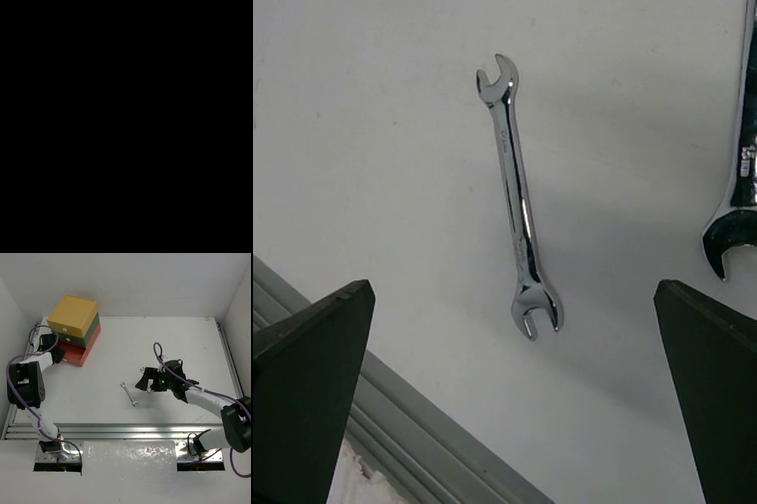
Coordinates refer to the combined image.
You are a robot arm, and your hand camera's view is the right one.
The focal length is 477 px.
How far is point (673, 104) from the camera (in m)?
0.20
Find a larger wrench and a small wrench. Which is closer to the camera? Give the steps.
Larger wrench: pixel (753, 105), depth ≈ 18.5 cm
Small wrench: pixel (516, 196), depth ≈ 25.5 cm
Depths: 18.5 < 25.5
Answer: larger wrench
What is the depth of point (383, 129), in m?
0.31
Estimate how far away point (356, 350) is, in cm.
13.4
